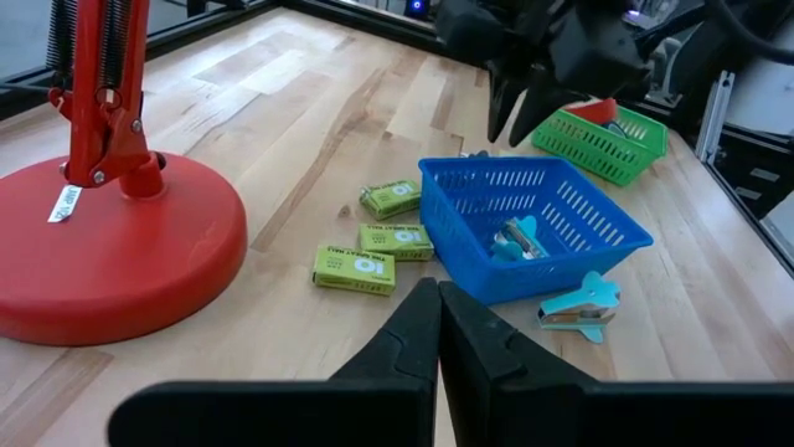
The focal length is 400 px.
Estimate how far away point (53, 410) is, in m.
0.211
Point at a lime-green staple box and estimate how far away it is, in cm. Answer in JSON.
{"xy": [390, 199], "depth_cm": 36.5}
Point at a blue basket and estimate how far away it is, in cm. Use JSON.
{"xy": [480, 191], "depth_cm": 36.7}
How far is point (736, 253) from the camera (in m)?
0.469
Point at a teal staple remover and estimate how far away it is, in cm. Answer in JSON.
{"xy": [579, 311], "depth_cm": 31.3}
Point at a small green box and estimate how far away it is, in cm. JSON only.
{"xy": [349, 268], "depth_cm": 29.9}
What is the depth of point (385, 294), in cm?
30.4
